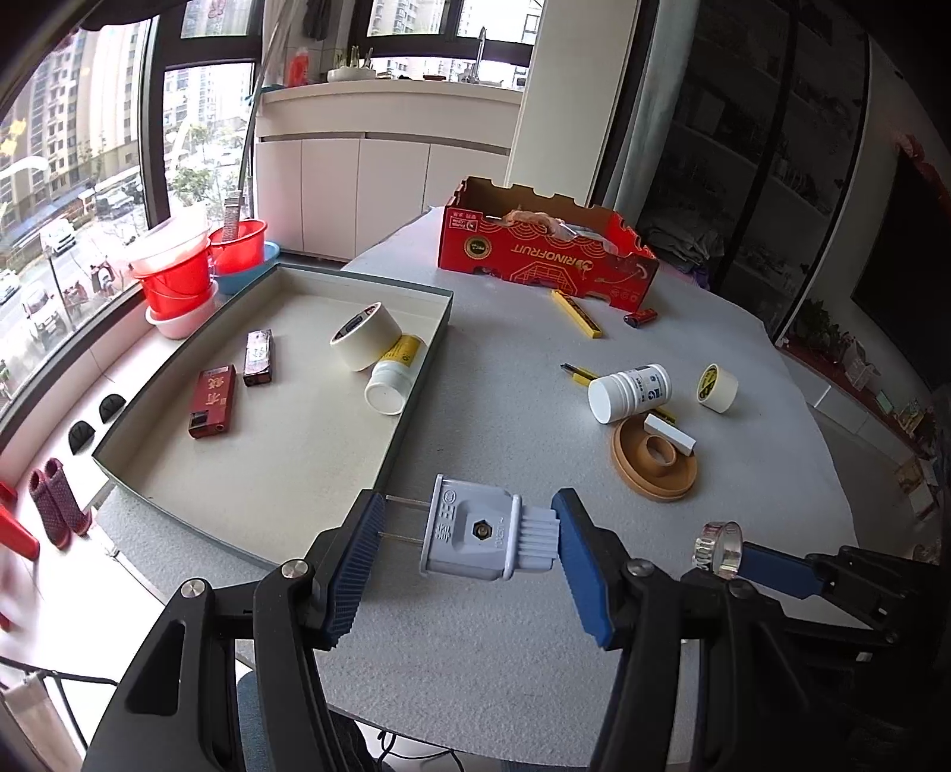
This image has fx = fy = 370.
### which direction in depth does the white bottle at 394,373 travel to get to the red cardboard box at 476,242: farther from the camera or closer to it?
Farther

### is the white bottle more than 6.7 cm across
No

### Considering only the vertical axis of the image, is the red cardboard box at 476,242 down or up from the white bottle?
Up

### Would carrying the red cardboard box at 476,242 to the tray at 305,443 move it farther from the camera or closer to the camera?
Closer

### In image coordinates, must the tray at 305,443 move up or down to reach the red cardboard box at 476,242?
Up

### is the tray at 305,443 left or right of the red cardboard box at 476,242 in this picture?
Left

